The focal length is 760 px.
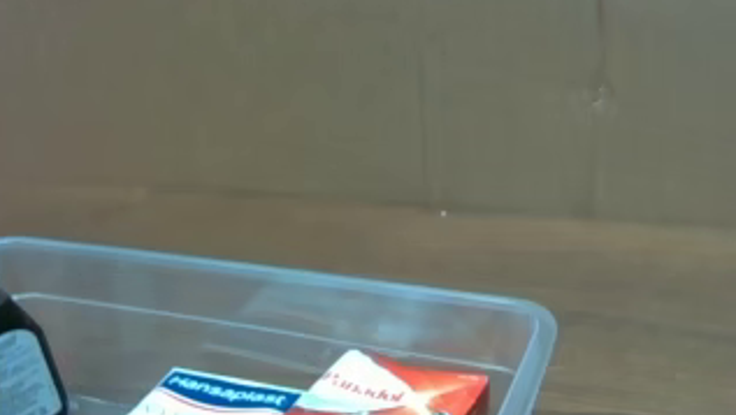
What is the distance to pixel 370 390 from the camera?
1.057 ft

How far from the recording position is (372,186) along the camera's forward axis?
2.314ft

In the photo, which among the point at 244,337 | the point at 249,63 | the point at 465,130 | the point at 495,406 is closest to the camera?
the point at 495,406

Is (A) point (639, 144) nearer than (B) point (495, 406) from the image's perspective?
No

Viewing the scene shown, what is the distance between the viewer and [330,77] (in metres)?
0.681

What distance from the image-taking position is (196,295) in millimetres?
389

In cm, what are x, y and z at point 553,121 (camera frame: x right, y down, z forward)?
(15.5, -7.1, 61.6)

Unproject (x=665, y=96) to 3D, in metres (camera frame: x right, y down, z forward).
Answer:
(0.233, -0.087, 0.573)

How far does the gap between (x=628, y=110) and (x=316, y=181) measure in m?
0.295

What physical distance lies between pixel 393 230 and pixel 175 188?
26.5cm

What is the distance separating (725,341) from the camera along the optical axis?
1.424 feet

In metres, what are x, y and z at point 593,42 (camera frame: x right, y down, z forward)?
(0.177, -0.129, 0.581)

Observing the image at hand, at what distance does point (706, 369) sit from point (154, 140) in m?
0.573

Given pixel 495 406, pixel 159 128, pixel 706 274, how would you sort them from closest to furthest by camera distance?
1. pixel 495 406
2. pixel 706 274
3. pixel 159 128

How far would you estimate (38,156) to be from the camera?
0.855 meters

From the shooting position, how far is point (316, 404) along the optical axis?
312mm

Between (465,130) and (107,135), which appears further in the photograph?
(107,135)

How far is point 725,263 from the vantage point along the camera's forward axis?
20.80 inches

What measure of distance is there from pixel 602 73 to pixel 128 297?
1.278 ft

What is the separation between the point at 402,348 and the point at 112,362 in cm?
18.6

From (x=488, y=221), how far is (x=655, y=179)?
5.61 inches

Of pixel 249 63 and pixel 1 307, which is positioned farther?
pixel 249 63

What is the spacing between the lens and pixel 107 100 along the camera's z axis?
789 mm
